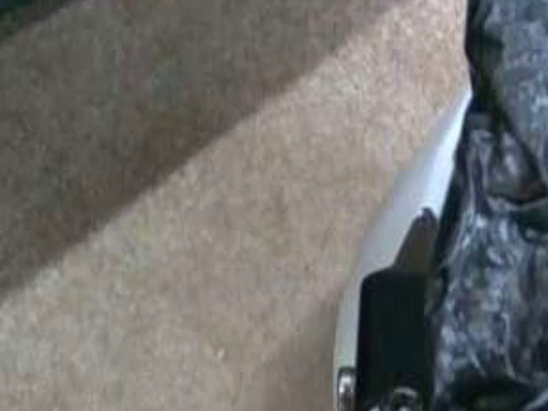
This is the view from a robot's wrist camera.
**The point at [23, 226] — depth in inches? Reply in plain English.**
Maybe 16.2 inches.

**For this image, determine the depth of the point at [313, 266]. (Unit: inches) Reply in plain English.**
About 16.5 inches.

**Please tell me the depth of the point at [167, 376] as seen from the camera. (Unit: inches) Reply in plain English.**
I'd estimate 15.3 inches.

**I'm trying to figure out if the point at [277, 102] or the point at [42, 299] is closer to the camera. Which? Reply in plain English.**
The point at [42, 299] is nearer.

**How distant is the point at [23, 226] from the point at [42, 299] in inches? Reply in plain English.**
1.5 inches

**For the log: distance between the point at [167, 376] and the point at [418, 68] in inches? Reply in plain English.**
The distance is about 10.1 inches.

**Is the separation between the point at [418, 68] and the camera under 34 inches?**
yes

